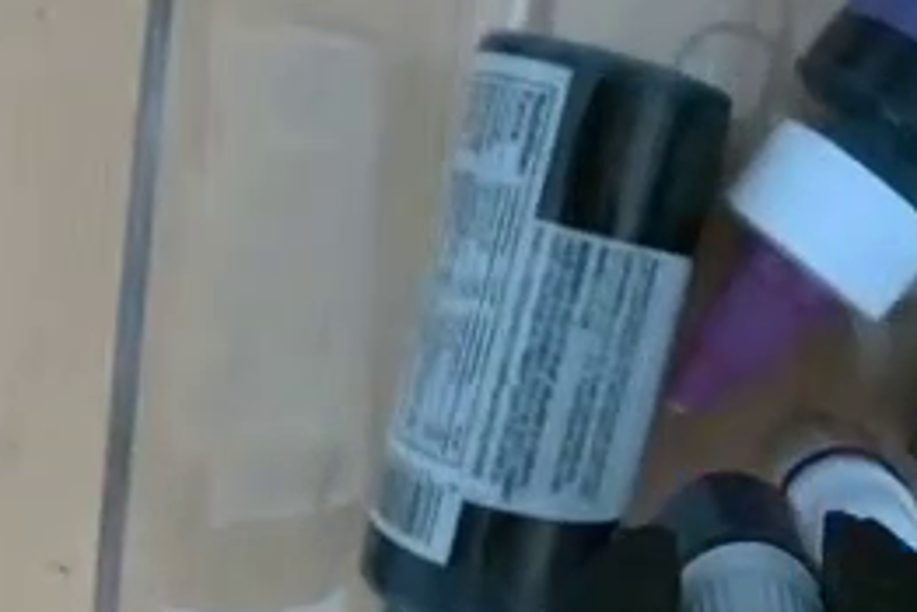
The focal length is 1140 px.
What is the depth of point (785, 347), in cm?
15.9
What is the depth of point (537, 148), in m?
0.133
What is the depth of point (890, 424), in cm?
17.3
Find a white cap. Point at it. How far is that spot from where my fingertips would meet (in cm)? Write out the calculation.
Where the fingertips would meet: at (734, 553), depth ≈ 11.0 cm
White cap: at (834, 218), depth ≈ 14.3 cm
Forward = object depth - fingertip depth = 14.3 - 11.0 = 3.3 cm
Right of the fingertips ≈ 1.6 cm
Down from the fingertips ≈ -3.6 cm
Total distance = sqrt(forward^2 + right^2 + down^2) = sqrt(3.3^2 + 1.6^2 + (-3.6)^2) = 5.1 cm
